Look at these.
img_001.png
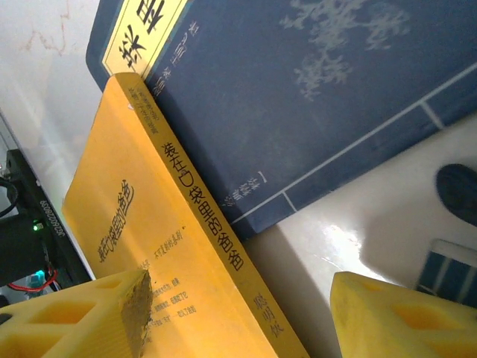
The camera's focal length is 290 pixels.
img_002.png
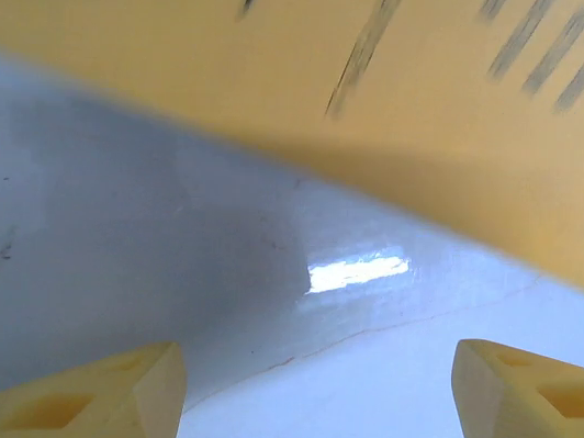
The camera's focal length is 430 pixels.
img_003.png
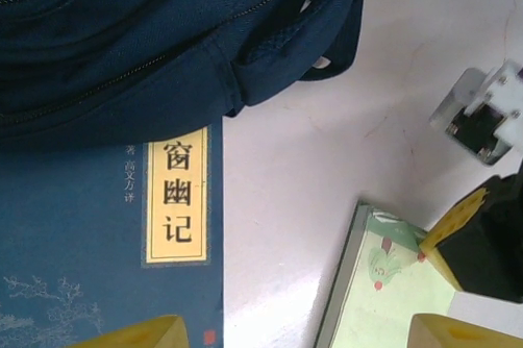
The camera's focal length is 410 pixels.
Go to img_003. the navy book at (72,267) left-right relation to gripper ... Left
